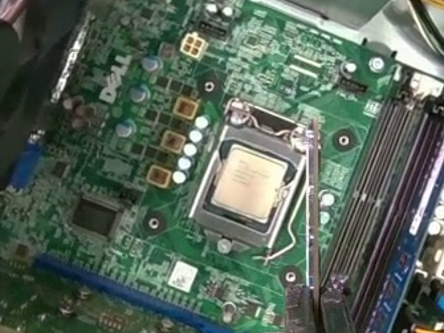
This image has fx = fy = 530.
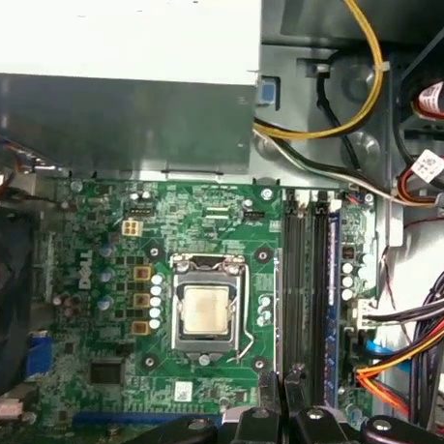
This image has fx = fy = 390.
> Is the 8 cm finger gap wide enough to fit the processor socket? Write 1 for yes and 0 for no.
1
